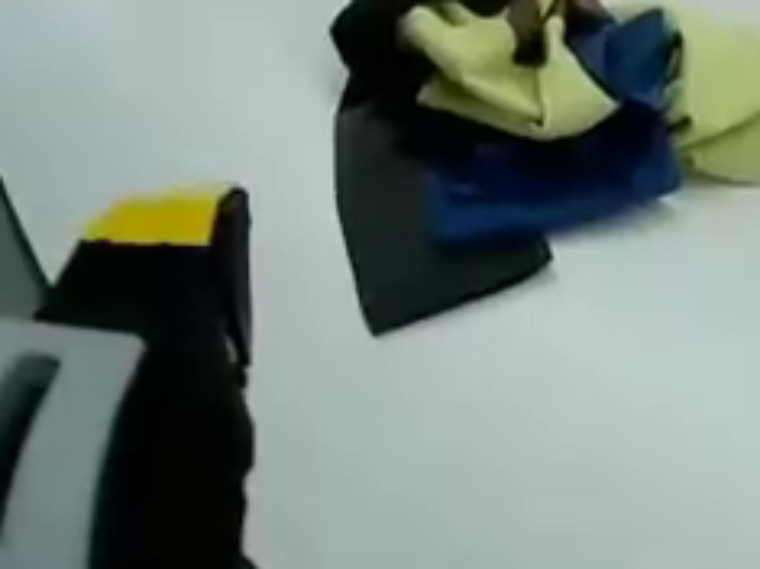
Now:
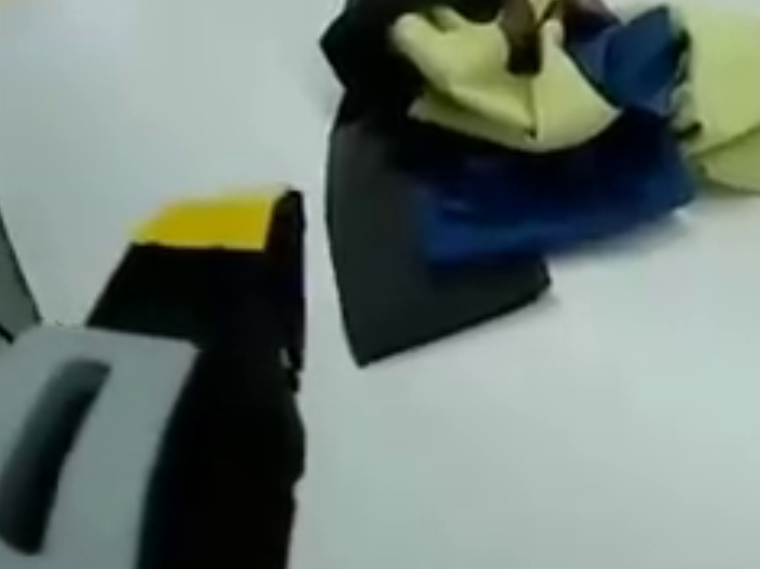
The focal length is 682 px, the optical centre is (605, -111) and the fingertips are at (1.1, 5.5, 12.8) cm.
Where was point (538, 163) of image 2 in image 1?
[542, 150]
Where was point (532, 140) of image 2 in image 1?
[537, 128]
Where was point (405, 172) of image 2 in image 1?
[414, 158]
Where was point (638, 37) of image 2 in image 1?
[635, 35]
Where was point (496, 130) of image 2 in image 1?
[503, 119]
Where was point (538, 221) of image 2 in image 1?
[538, 204]
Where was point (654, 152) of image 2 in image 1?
[647, 143]
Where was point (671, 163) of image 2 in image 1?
[661, 153]
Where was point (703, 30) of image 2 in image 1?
[693, 32]
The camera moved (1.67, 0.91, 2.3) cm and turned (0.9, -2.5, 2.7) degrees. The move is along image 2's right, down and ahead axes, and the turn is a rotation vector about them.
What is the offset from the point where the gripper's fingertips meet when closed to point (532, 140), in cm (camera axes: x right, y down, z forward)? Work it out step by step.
Match in image 1: (537, 128)
Lens distortion: small
Corrected for the turn = (537, 128) rotated by (-0.9, 2.5, -2.7) degrees = (578, 142)
Disparity in x = 578 - 532 = 46 px
Pixels from centre = 578 - 605 = -27 px
Depth = (focal length × move right - pixels from centre × move ahead) / disparity = (682 × 1.67 - (-27) × 2.3) / 46 = (1138.94 - (-62.1)) / 46 = 1201.04 / 46 = 26.1 cm
Right of the camera ≈ -3.0 cm
Down from the camera ≈ 10.1 cm
From the fingertips = (right, down, depth) - fingertips = (-3.0, 10.1, 26.1) - (1.1, 5.5, 12.8) = (-4.1, 4.6, 13.3) cm
Would closing now pinch that exact spot? no
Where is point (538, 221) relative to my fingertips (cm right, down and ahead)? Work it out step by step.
Match in image 1: (538, 204)
Lens distortion: large, but it mostly cancels out here
Corrected for the turn = (538, 204) rotated by (-0.9, 2.5, -2.7) degrees = (583, 218)
Disparity in x = 583 - 538 = 45 px
Pixels from centre = 583 - 605 = -22 px
Depth = (focal length × move right - pixels from centre × move ahead) / disparity = (682 × 1.67 - (-22) × 2.3) / 45 = (1138.94 - (-50.6)) / 45 = 1189.54 / 45 = 26.4 cm
Right of the camera ≈ -2.8 cm
Down from the camera ≈ 14.1 cm
From the fingertips = (right, down, depth) - fingertips = (-2.8, 14.1, 26.4) - (1.1, 5.5, 12.8) = (-3.9, 8.6, 13.6) cm
Would closing now pinch that exact spot? no
